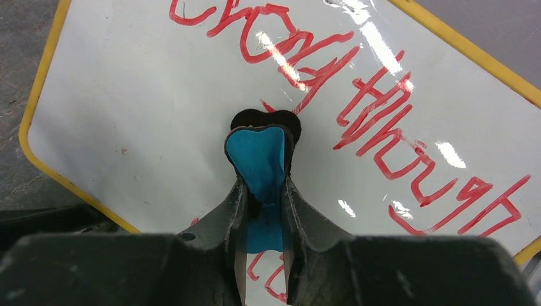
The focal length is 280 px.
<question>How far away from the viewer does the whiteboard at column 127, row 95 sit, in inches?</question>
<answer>6.4</answer>
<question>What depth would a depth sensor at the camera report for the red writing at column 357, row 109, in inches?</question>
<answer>5.7</answer>
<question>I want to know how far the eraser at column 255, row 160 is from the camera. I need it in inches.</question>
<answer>5.1</answer>
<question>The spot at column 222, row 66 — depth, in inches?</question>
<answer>5.9</answer>
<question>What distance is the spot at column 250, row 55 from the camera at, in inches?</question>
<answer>5.8</answer>
